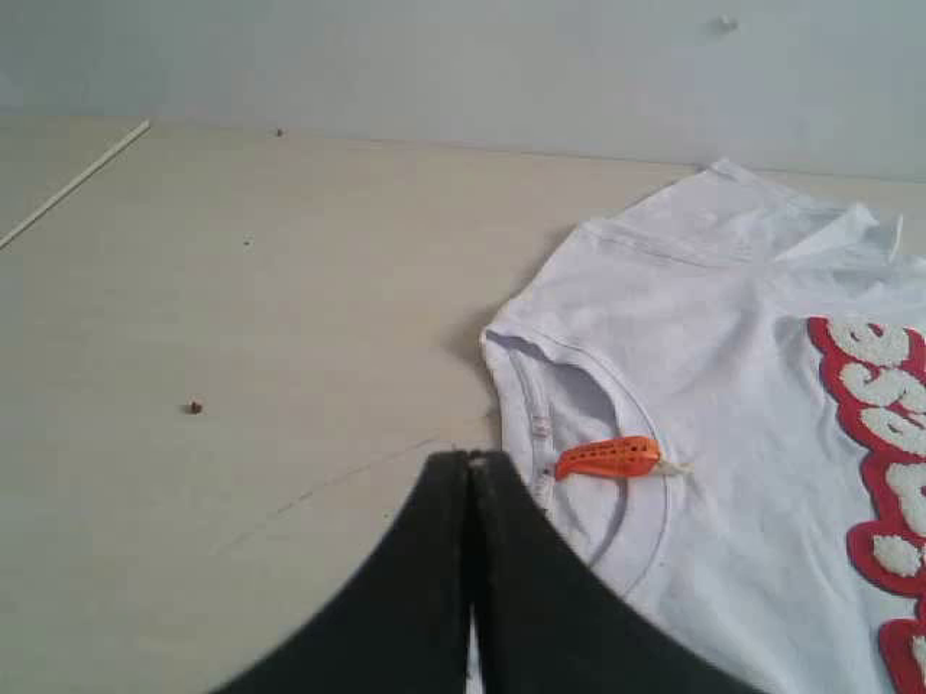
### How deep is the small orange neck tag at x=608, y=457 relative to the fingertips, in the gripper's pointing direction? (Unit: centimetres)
19.1 centimetres more.

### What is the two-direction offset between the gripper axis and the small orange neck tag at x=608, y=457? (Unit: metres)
Go 0.068 metres to the right and 0.109 metres down.

